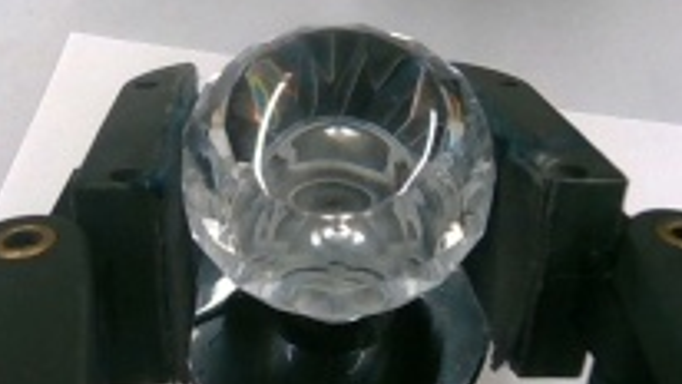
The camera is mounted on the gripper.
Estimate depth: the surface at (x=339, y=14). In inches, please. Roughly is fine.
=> 7 in
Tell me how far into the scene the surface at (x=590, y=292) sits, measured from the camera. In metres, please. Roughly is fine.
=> 0.09 m
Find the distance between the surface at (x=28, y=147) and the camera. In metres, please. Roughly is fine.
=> 0.15 m
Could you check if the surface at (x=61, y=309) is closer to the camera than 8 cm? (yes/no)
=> yes
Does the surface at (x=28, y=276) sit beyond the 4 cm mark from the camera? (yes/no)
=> yes
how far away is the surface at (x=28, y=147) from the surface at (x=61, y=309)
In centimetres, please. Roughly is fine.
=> 9 cm
